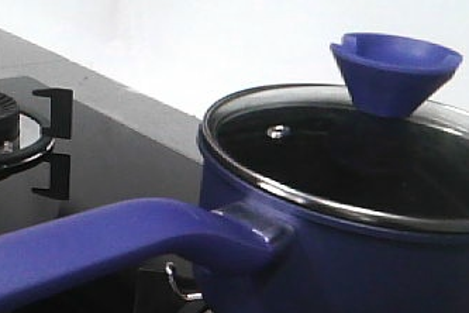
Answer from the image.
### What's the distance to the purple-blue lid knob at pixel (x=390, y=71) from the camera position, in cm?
About 29.4 cm

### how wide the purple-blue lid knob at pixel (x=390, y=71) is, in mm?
About 45 mm

